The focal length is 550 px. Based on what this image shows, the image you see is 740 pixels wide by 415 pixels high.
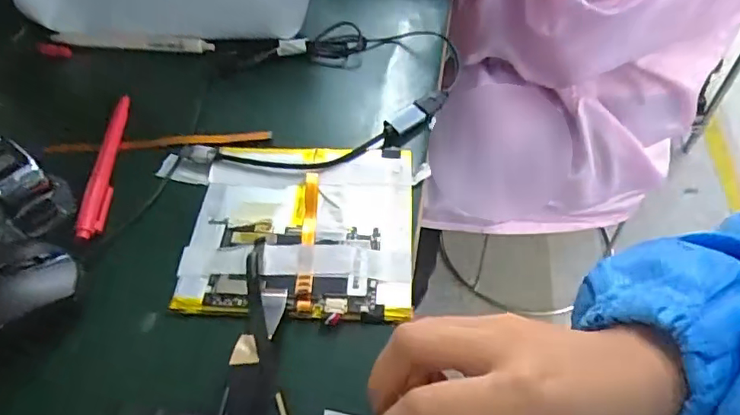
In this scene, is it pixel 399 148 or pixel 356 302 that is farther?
pixel 399 148

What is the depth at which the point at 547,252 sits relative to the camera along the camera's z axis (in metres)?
1.215

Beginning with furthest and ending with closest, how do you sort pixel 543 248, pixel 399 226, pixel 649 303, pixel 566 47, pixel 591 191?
1. pixel 543 248
2. pixel 591 191
3. pixel 566 47
4. pixel 399 226
5. pixel 649 303

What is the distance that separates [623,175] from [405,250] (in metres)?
0.584

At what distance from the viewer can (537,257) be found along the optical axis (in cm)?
121.5

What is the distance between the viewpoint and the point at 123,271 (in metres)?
0.306

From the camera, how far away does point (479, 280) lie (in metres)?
1.198

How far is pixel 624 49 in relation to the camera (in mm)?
524

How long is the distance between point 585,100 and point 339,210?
466mm

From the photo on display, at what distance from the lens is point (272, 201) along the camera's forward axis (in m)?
0.336

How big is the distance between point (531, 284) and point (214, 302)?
1047mm

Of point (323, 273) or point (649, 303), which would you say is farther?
point (323, 273)

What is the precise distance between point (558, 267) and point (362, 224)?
100.8cm

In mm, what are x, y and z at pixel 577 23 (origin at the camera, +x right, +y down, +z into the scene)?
(178, -159, 469)

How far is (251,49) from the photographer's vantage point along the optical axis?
1.432 feet

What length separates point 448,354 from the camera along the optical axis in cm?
21.3

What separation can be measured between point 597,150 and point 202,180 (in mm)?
540

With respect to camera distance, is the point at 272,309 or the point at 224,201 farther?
the point at 224,201

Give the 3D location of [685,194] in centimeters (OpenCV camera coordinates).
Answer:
(76.6, -3.0, 132.5)

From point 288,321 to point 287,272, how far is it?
27mm

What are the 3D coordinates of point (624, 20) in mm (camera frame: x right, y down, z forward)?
(217, -160, 465)

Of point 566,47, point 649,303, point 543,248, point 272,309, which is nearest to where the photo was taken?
point 649,303

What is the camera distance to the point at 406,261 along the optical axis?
1.011 ft
